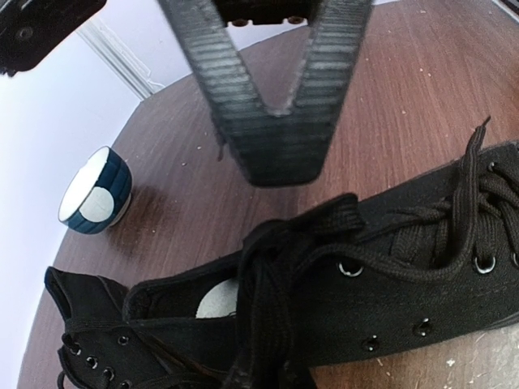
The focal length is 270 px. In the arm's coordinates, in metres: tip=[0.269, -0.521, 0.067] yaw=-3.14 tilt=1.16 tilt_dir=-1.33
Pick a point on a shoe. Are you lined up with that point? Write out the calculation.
Shoe: pixel (408, 267)
Where the gripper would land if it went straight down: (316, 355)
Error right in the picture: about 0.054 m
Error up in the picture: about 0.014 m
Picture right, in the arm's axes = (cos(yaw), sin(yaw)) = (cos(-3.14), sin(-3.14)) = (-1.000, -0.002)
Picture up, in the arm's axes = (-sin(yaw), cos(yaw)) = (0.002, -1.000)
Move = error right * picture right + error up * picture up = 0.054 * (-1.000, -0.002) + 0.014 * (0.002, -1.000) = (-0.054, -0.014) m
New position = tip + move = (0.269, -0.521) + (-0.054, -0.014) = (0.215, -0.535) m
Distance to move = sqrt((-0.054)^2 + (-0.014)^2) = 0.056 m
Lined up (within 0.02 m)? 0.056 >= 0.02, so no
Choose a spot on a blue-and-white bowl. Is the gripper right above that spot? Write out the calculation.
Blue-and-white bowl: pixel (96, 200)
Where the gripper would land if it went straight down: (316, 355)
Error right in the picture: about -0.210 m
Error up in the picture: about 0.143 m
Picture right, in the arm's axes = (cos(yaw), sin(yaw)) = (cos(-3.14), sin(-3.14)) = (-1.000, -0.002)
Picture up, in the arm's axes = (-sin(yaw), cos(yaw)) = (0.002, -1.000)
Move = error right * picture right + error up * picture up = -0.210 * (-1.000, -0.002) + 0.143 * (0.002, -1.000) = (0.210, -0.143) m
New position = tip + move = (0.269, -0.521) + (0.210, -0.143) = (0.479, -0.664) m
Distance to move = sqrt(0.210^2 + (-0.143)^2) = 0.254 m
Lined up (within 0.02 m)? 0.254 >= 0.02, so no
